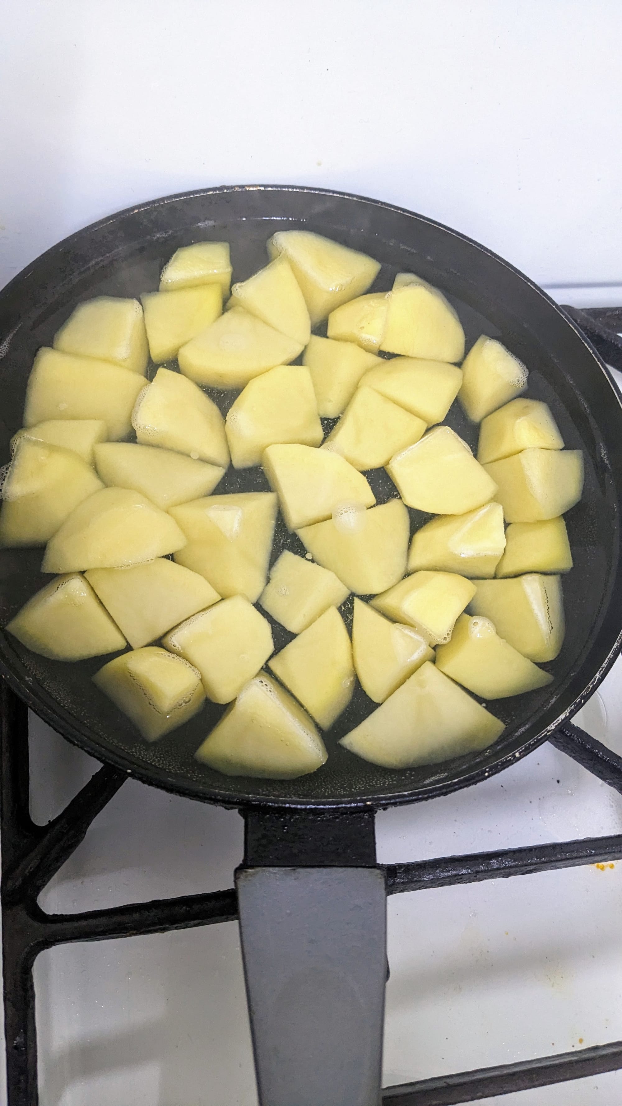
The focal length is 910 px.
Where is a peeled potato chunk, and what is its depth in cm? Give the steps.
Pixel: (424, 724)
Edges: (340, 742), (493, 714)
Apparent size = √((493 - 340)² + (742 - 714)²) = 156 px
True size ≈ 6.4 cm
Distance = focal length · true size / apparent size = 910 · 6.4 / 156 = 37.3 cm
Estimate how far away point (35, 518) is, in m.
0.377
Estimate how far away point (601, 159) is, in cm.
44.4
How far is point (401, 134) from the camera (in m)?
0.423
